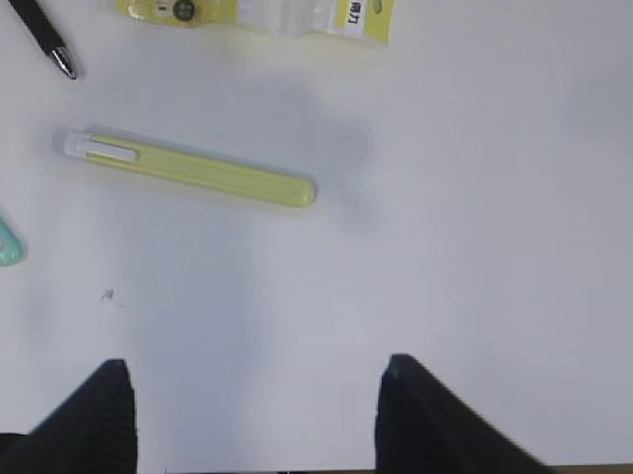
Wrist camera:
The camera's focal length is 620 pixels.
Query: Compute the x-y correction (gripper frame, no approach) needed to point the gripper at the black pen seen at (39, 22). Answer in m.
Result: 0.102 to the left, 0.044 up
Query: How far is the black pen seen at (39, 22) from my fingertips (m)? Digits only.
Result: 0.264
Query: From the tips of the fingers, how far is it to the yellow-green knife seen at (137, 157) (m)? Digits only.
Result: 0.214
